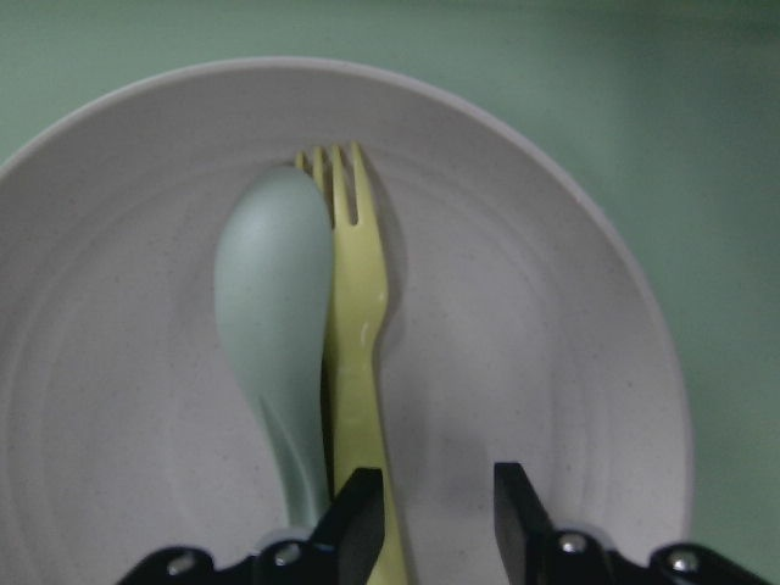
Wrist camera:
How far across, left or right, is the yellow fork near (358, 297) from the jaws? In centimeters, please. About 2 centimeters to the left, I think.
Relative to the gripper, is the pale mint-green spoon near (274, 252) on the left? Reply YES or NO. YES.
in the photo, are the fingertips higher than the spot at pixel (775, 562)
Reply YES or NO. YES.
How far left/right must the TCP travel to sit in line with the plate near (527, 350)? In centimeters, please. Estimate: 3 centimeters to the right.
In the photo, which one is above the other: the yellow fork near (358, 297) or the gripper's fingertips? The yellow fork near (358, 297) appears above the gripper's fingertips in the photo.
